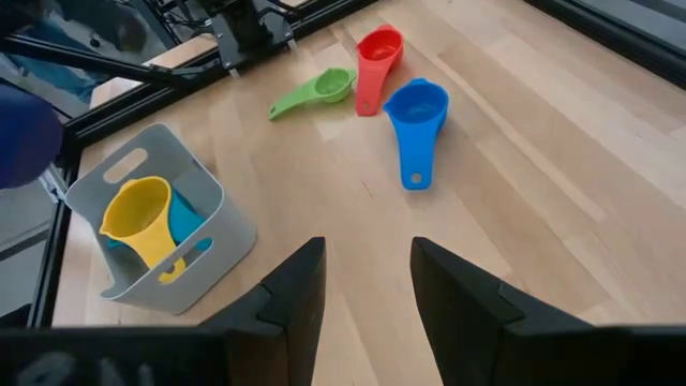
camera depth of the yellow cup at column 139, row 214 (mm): 375
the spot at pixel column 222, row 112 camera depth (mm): 535
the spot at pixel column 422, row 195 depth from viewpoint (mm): 355
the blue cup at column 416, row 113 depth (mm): 409
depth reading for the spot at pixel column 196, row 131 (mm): 527
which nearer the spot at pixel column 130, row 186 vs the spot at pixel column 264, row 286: spot at pixel column 264, row 286
